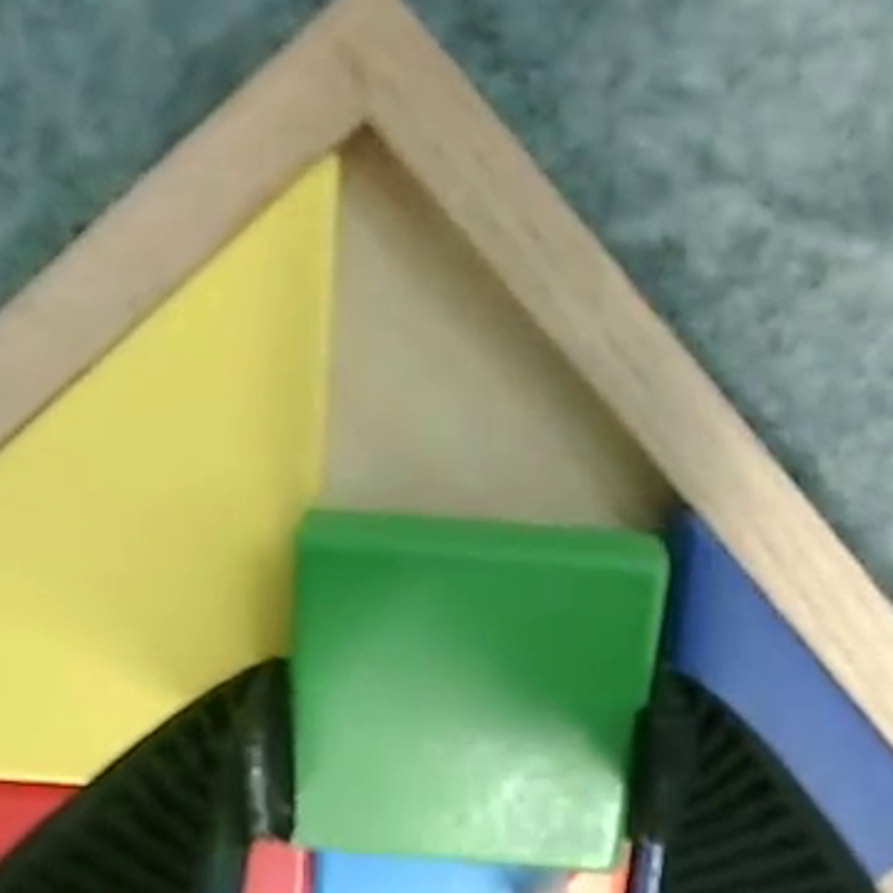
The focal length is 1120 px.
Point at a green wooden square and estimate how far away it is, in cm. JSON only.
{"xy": [473, 657], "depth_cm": 11.3}
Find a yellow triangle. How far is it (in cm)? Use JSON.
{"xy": [110, 570], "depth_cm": 11.8}
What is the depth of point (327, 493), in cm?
12.2
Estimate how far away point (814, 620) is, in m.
0.122
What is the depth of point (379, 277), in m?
0.117
